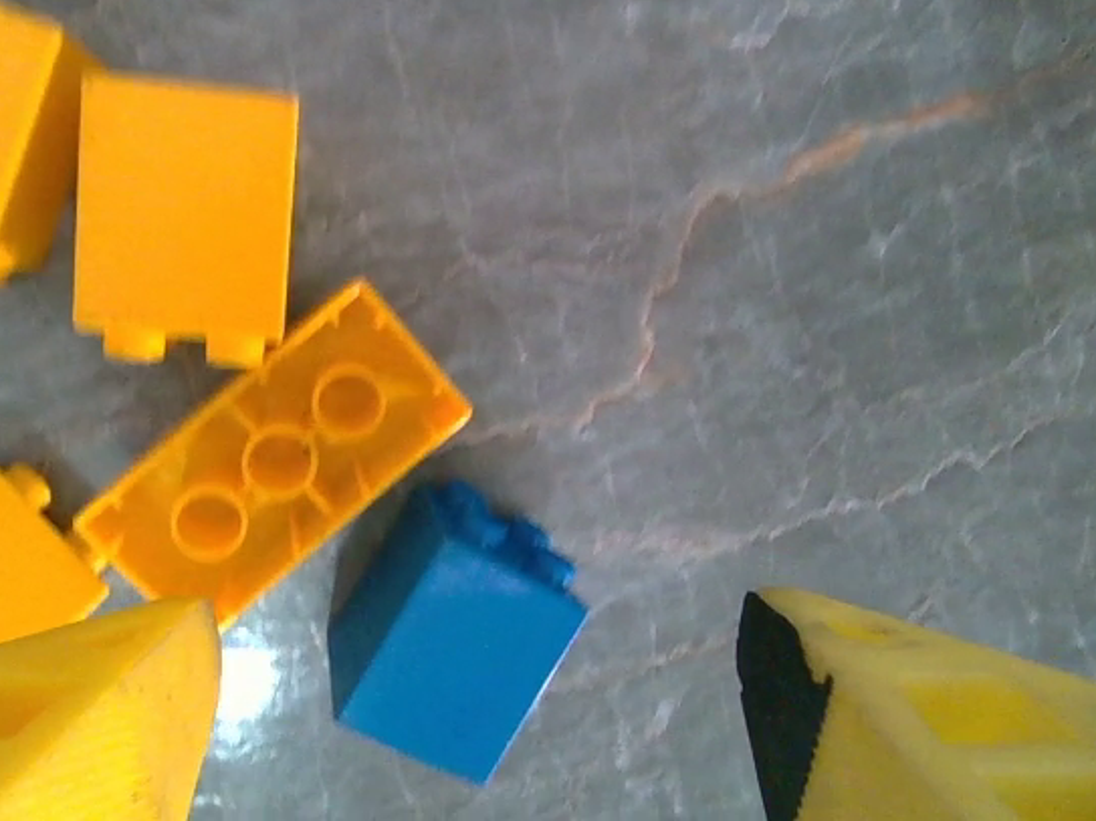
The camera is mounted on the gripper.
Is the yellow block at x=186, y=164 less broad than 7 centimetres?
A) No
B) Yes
B)
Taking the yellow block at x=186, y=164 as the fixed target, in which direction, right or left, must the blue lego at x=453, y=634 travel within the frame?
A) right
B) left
B)
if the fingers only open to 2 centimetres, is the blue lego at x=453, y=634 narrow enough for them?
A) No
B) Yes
A)
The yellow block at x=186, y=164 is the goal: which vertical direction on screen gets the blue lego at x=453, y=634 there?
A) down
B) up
B)
